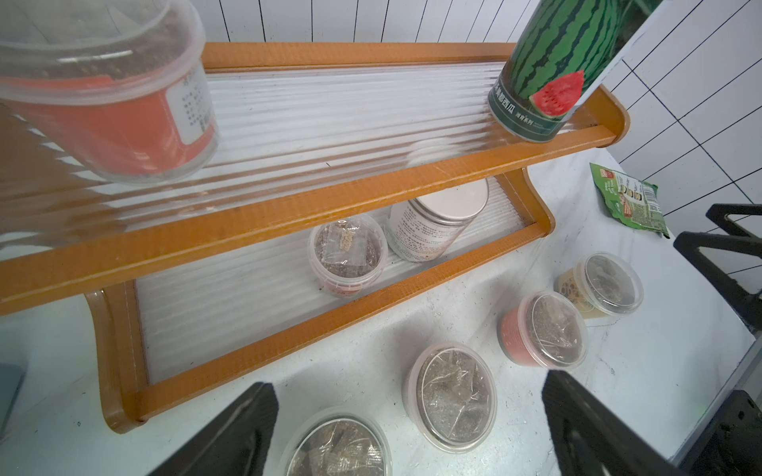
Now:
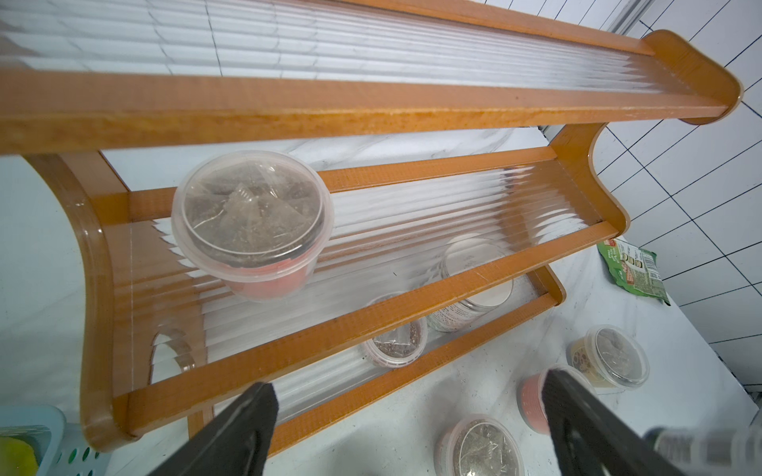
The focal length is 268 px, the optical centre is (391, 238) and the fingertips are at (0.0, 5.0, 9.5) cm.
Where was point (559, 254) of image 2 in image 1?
[541, 154]
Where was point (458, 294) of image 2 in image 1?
[410, 187]
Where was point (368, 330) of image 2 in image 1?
[282, 220]
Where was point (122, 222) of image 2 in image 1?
out of view
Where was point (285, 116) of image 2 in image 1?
out of view
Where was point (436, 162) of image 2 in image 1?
[391, 45]
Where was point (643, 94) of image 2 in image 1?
out of view
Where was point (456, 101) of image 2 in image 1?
out of view
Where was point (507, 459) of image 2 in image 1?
[479, 386]
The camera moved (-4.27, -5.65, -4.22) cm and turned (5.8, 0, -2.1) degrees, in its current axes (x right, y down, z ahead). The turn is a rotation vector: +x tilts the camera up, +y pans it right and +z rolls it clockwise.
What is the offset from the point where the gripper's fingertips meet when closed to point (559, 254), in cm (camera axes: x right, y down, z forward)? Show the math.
Match in image 1: (541, 154)
Lens distortion: small, but non-square pixels can throw off triangulation
Estimated depth ≈ 28.1 cm
Right of the camera = (x - centre x) * depth / focal length = (559 - 391) * 28.1 / 268 = 17.6 cm
Down from the camera = (y - centre y) * depth / focal length = (254 - 238) * 28.1 / 268 = 1.7 cm
Offset = (right, down, depth) - fingertips = (17.6, 1.7, 28.1) - (0.0, 5.0, 9.5) = (17.6, -3.3, 18.6) cm
If I closed now, would that point be between the fingertips? no
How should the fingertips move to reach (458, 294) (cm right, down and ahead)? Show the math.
Match in image 1: (410, 187)
Lens distortion: small, but non-square pixels can throw off triangulation
Estimated depth ≈ 22.4 cm
Right of the camera ≈ 5.6 cm
Down from the camera ≈ 4.4 cm
Offset = (right, down, depth) - fingertips = (5.6, 4.4, 22.4) - (0.0, 5.0, 9.5) = (5.6, -0.6, 12.9) cm
If I closed now, would that point be between the fingertips? no
